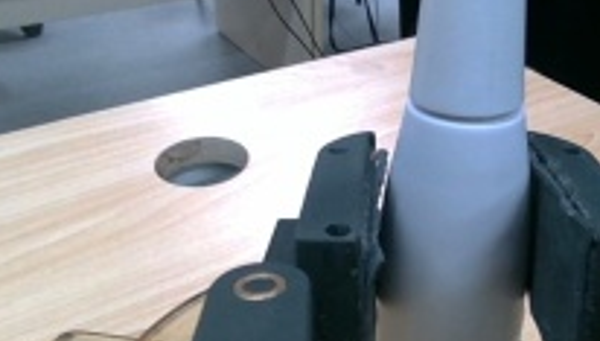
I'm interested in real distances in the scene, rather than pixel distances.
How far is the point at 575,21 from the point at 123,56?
132.2 centimetres

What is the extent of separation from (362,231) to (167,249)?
0.229 meters

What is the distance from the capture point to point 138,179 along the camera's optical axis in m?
0.341

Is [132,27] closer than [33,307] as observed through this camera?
No

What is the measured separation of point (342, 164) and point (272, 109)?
0.312 meters

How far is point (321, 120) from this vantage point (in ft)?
1.280

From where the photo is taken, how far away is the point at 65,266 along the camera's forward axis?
11.32 inches

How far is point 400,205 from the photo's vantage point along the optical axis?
0.092 meters

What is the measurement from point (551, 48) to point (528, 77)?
867mm

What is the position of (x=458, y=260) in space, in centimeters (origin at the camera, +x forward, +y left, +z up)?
(9.0, -2.3, -1.3)

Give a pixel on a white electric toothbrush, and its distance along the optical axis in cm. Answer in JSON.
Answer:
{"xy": [464, 164], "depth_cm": 8.6}

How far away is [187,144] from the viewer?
1.214ft

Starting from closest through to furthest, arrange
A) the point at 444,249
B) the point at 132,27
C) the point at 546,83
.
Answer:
the point at 444,249, the point at 546,83, the point at 132,27

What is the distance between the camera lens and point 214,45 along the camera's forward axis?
202.4 centimetres

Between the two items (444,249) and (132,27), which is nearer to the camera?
(444,249)

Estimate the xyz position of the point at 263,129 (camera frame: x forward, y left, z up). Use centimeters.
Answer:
(38.3, 2.0, 2.5)

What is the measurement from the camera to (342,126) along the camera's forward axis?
38.3cm

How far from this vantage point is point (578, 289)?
0.243ft
